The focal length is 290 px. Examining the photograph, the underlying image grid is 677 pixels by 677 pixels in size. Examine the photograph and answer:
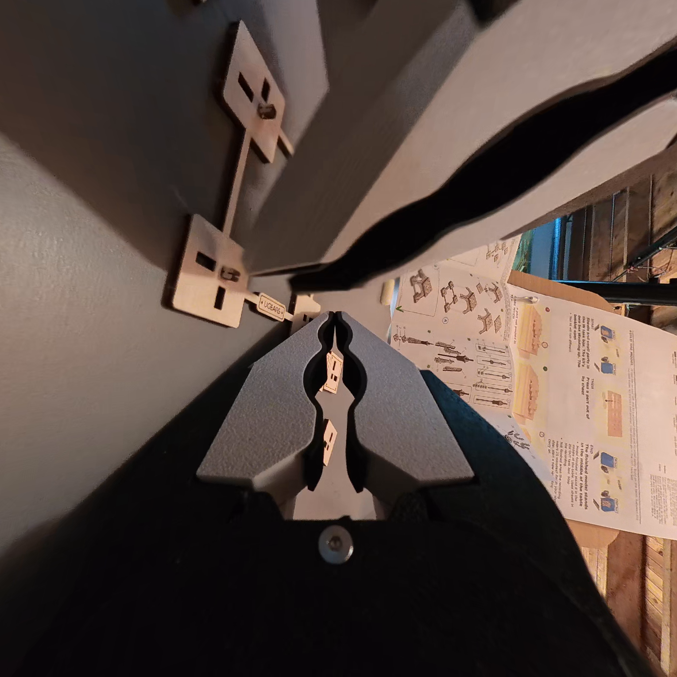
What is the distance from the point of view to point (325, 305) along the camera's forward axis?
16.5 cm

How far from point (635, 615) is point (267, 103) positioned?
6.62 metres

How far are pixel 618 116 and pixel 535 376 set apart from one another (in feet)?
1.34

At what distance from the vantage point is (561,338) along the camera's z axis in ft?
1.36

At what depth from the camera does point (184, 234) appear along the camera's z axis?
0.08m

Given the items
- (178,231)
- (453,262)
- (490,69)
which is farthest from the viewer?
(453,262)

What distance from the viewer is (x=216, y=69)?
0.08 metres

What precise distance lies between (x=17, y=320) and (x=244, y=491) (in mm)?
50

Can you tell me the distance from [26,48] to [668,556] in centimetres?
513.3

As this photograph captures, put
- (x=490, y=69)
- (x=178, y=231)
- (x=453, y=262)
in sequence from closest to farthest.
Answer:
(x=490, y=69) → (x=178, y=231) → (x=453, y=262)

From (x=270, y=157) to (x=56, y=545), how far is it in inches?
4.63

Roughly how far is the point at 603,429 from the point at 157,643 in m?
0.52

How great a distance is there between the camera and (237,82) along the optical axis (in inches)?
3.36

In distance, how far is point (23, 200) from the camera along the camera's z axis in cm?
4.7

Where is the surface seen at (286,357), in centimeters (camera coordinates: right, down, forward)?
(-1.8, 0.6, 10.0)

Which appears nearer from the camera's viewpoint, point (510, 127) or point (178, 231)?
point (510, 127)

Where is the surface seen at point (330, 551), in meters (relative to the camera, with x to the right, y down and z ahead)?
(-0.002, 0.038, 0.052)

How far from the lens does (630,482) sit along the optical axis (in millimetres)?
384

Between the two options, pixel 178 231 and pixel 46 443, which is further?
pixel 178 231

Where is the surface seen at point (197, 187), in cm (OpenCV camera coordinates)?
(-3.8, -4.0, 7.8)

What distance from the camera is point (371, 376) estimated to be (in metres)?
0.09

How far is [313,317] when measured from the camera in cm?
14.7

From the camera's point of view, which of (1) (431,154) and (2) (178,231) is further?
(2) (178,231)
